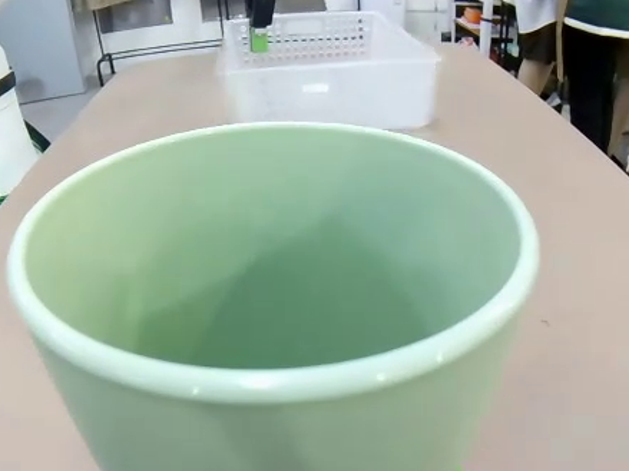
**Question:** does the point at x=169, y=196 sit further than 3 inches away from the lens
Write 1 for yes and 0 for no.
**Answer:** 1

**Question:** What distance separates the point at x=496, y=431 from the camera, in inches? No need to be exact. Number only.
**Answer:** 9

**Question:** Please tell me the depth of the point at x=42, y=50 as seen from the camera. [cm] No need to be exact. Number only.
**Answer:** 321

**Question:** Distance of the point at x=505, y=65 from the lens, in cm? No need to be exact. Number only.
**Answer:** 255

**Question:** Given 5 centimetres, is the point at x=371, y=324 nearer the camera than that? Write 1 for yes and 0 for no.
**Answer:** 0

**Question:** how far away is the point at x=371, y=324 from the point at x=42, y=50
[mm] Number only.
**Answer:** 3885

